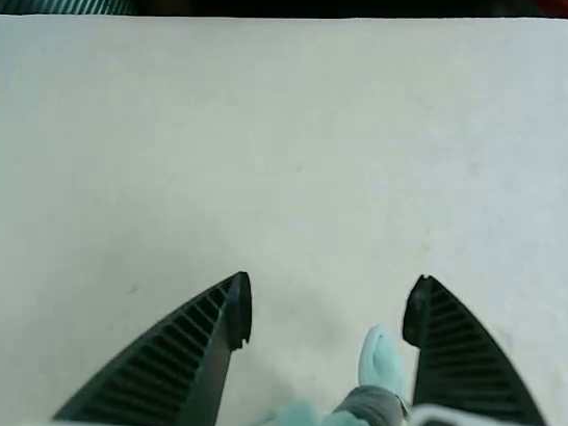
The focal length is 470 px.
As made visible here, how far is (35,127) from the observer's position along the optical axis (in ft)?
1.050

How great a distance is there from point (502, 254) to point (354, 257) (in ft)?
0.283

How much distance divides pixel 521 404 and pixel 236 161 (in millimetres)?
242

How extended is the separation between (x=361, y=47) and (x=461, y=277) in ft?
0.538

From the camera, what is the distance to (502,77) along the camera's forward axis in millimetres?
304

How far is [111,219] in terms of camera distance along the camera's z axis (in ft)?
0.978

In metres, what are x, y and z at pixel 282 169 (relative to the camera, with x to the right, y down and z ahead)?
(-0.001, -0.028, 0.299)

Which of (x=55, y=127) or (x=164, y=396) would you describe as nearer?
(x=164, y=396)

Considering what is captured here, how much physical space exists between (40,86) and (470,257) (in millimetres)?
306

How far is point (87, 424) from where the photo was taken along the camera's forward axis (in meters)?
0.078

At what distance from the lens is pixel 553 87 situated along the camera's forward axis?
300 mm

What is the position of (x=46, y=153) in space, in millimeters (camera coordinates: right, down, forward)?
(-158, -40, 314)

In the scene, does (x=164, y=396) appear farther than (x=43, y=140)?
No

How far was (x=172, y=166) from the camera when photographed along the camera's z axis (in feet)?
1.001

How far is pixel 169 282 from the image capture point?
28.4 cm

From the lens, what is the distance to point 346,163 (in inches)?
11.70

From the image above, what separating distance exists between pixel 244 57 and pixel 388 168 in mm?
124

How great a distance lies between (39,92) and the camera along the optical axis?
12.88 inches

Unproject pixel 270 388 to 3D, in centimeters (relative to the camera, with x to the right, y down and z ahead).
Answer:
(-0.7, 9.9, 26.3)

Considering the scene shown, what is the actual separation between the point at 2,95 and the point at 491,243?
1.107ft

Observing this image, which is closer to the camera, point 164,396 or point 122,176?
point 164,396
